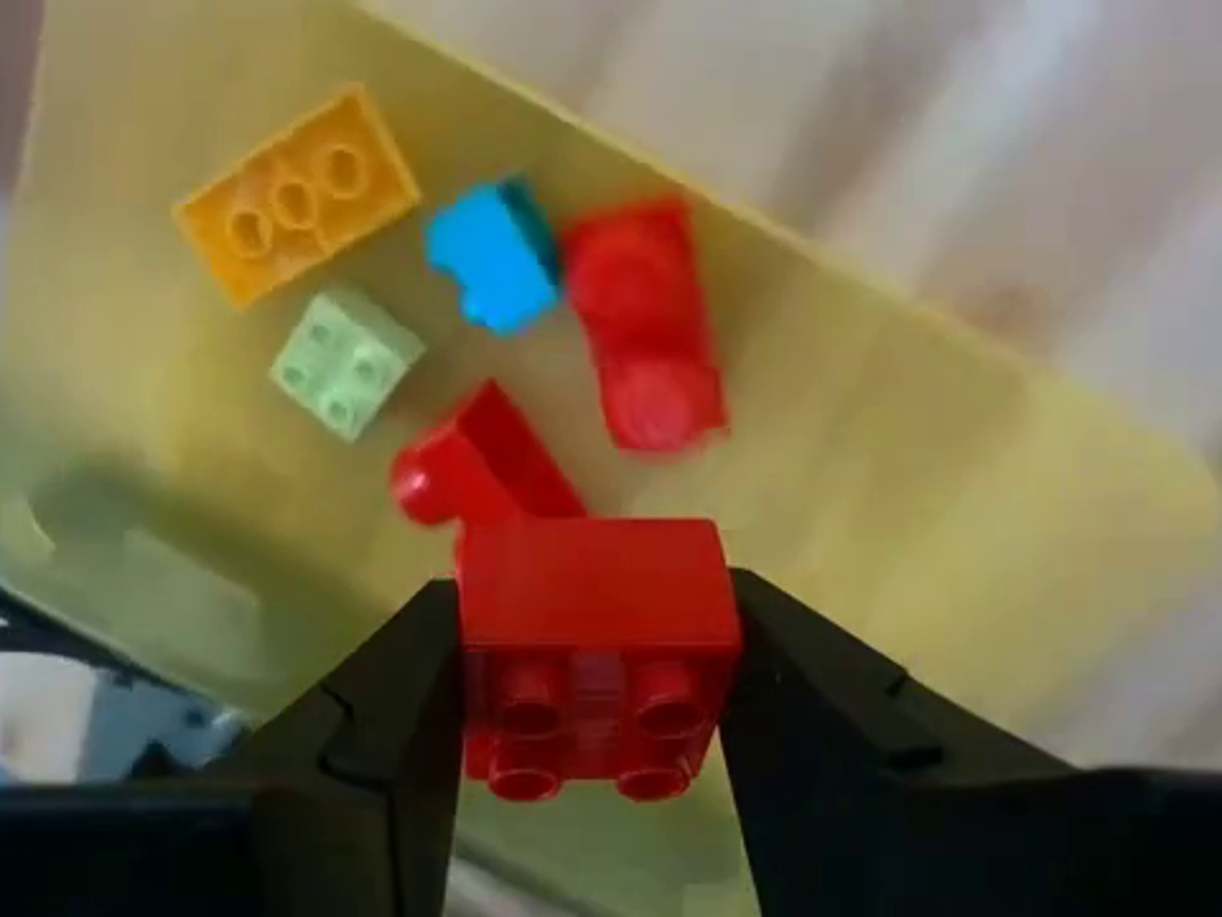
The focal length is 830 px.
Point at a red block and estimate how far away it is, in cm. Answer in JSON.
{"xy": [594, 597], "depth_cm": 9.2}
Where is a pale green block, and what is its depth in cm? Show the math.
Position in the image: (347, 357)
Endpoints: (306, 408), (381, 308)
Apparent size = √((381 − 306)² + (408 − 308)²) = 125 px
Physical size ≈ 3.6 cm
Distance from the camera = focal length × physical size / apparent size = 830 × 3.6 / 125 = 23.9 cm
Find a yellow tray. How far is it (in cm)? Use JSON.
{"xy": [930, 485], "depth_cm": 23.1}
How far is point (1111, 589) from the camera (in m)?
0.232
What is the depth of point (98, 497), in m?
0.287
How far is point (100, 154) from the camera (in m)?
0.247
